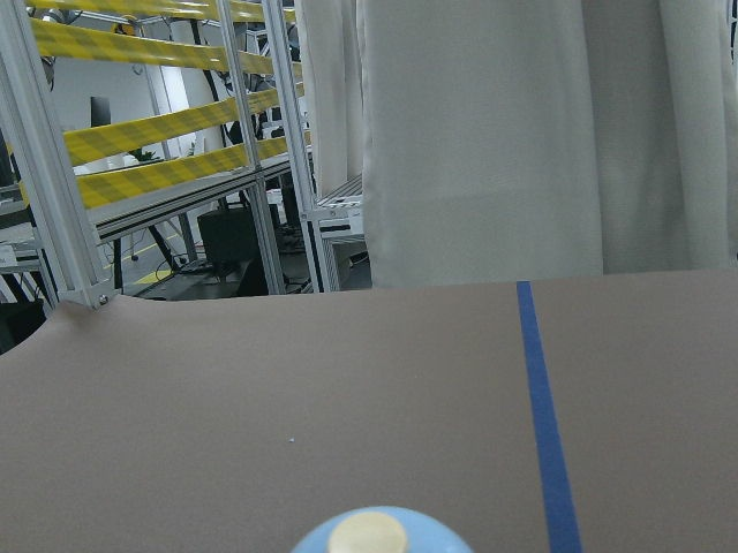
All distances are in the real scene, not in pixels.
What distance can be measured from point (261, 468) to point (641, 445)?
0.563ft

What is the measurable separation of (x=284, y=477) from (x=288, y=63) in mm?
912

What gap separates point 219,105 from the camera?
6.762 feet

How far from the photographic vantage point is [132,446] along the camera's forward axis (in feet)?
0.953

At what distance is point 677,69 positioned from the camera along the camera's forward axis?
0.780 meters

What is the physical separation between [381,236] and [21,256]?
2.845ft

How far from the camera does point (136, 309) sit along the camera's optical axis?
52.1 cm

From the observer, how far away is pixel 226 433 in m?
0.289

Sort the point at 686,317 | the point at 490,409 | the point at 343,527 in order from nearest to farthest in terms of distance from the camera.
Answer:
1. the point at 343,527
2. the point at 490,409
3. the point at 686,317

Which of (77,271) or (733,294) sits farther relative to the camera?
(77,271)

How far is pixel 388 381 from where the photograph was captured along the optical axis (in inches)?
12.48

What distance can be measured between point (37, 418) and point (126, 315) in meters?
0.183

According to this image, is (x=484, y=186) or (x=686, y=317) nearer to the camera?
(x=686, y=317)

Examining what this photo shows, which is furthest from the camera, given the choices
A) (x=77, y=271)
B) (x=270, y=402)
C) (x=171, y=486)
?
(x=77, y=271)

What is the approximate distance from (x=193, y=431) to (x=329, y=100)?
1.101m

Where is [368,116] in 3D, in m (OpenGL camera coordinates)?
(-0.001, 0.296, -0.979)

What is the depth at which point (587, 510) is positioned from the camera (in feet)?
0.654

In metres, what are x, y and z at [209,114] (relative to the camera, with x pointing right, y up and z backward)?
(-0.594, 0.611, -1.991)

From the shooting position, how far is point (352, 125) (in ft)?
4.638

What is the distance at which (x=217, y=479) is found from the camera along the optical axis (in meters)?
0.252

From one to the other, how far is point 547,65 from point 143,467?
0.840 meters

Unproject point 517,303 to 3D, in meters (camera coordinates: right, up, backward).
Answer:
(0.111, -0.019, -0.401)
